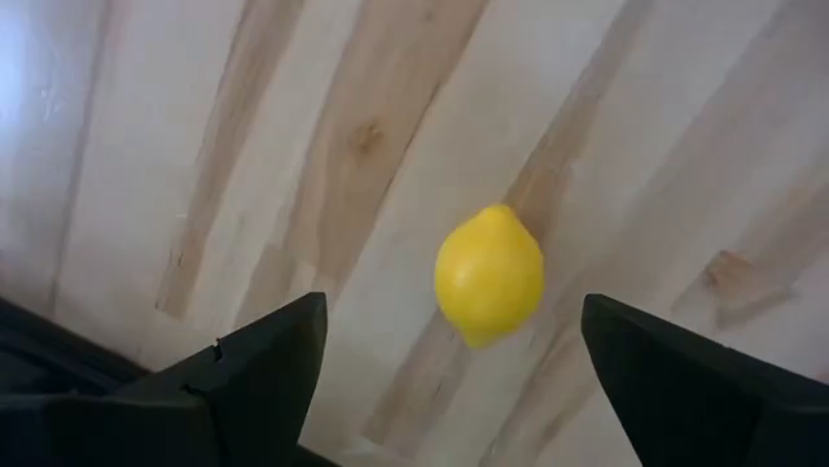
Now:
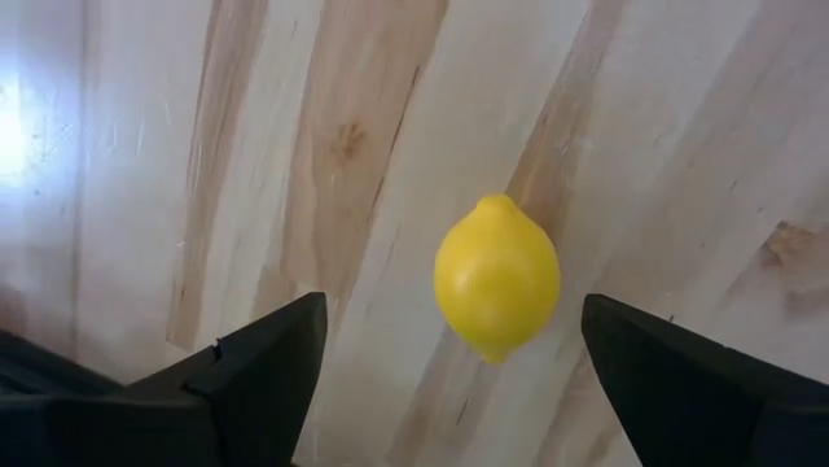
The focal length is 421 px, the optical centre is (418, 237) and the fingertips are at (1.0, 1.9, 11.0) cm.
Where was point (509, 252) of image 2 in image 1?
[505, 256]
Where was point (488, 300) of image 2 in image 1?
[483, 295]
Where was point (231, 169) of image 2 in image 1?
[246, 150]
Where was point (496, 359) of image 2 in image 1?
[480, 346]
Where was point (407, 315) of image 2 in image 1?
[399, 300]
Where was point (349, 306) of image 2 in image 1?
[345, 288]
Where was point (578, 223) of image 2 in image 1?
[563, 236]
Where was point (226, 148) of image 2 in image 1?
[243, 130]
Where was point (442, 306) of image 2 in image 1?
[439, 297]
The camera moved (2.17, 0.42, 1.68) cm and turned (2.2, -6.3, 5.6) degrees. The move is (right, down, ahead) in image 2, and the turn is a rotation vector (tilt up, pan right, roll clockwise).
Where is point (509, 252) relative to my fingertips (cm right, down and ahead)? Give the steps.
Same point in image 1: (505, 256)
Lens distortion: small
Corrected for the turn = (505, 256) rotated by (-2.2, 6.3, -5.6) degrees = (557, 262)
Parallax in x = 557 - 509 = 48 px
Pixels from centre = 557 - 418 = 139 px
Depth = (focal length · move right - pixels from centre · move ahead) / parallax = (421 · 2.17 - 139 · 1.68) / 48 = (913.57 - 233.52) / 48 = 680.05 / 48 = 14.2 cm
Right of the camera = (x - centre x) · depth / focal length = (509 - 418) · 14.2 / 421 = 3.1 cm
Down from the camera = (y - centre y) · depth / focal length = (252 - 237) · 14.2 / 421 = 0.5 cm
From the fingertips = (right, down, depth) - fingertips = (3.1, 0.5, 14.2) - (1.0, 1.9, 11.0) = (2.1, -1.4, 3.2) cm
Between the fingers? no
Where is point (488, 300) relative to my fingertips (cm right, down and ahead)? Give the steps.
Same point in image 1: (483, 295)
Lens distortion: small
Corrected for the turn = (483, 295) rotated by (-2.2, 6.3, -5.6) degrees = (538, 304)
Parallax in x = 538 - 488 = 50 px
Pixels from centre = 538 - 418 = 120 px
Depth = (focal length · move right - pixels from centre · move ahead) / parallax = (421 · 2.17 - 120 · 1.68) / 50 = (913.57 - 201.6) / 50 = 711.97 / 50 = 14.2 cm
Right of the camera = (x - centre x) · depth / focal length = (488 - 418) · 14.2 / 421 = 2.4 cm
Down from the camera = (y - centre y) · depth / focal length = (300 - 237) · 14.2 / 421 = 2.1 cm
From the fingertips = (right, down, depth) - fingertips = (2.4, 2.1, 14.2) - (1.0, 1.9, 11.0) = (1.4, 0.2, 3.2) cm
Between the fingers? no
